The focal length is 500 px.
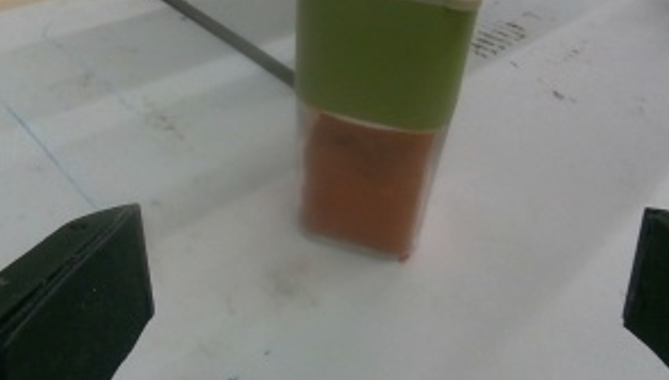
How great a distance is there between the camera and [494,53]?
377mm

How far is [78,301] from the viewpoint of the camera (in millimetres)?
70

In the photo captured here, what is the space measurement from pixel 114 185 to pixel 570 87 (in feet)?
0.995

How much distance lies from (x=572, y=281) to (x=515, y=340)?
0.046m

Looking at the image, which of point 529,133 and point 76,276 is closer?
point 76,276

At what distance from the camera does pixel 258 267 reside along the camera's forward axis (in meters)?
0.220

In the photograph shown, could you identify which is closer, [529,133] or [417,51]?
[417,51]

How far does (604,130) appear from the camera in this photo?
0.313 meters

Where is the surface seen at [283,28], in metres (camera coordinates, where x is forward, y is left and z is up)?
(0.383, 0.040, 0.126)

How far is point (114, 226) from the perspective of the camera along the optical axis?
8.1cm

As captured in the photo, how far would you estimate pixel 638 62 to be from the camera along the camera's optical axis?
38.2 cm

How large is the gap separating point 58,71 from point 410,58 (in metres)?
0.266

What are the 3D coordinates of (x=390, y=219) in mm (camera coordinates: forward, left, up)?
(209, -23, -12)

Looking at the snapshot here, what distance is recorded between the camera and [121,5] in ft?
1.298

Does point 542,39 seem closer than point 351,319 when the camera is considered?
No

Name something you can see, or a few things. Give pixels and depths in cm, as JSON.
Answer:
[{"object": "container", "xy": [381, 85], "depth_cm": 16.6}]

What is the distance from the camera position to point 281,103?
311 mm

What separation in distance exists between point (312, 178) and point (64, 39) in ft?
0.842
